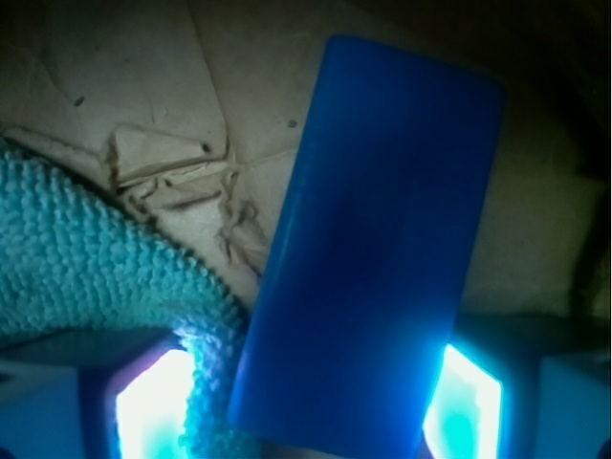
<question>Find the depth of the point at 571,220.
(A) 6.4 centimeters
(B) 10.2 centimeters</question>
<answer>A</answer>
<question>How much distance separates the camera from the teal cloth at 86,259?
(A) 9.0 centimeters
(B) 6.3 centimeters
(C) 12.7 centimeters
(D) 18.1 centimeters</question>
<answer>B</answer>
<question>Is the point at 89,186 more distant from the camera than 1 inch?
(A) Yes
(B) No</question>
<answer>A</answer>
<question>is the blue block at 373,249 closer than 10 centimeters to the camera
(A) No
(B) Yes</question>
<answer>B</answer>
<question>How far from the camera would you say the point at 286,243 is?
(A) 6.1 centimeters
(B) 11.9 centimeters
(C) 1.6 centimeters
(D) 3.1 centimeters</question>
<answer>A</answer>
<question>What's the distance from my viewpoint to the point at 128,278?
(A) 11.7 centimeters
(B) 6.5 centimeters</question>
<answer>B</answer>
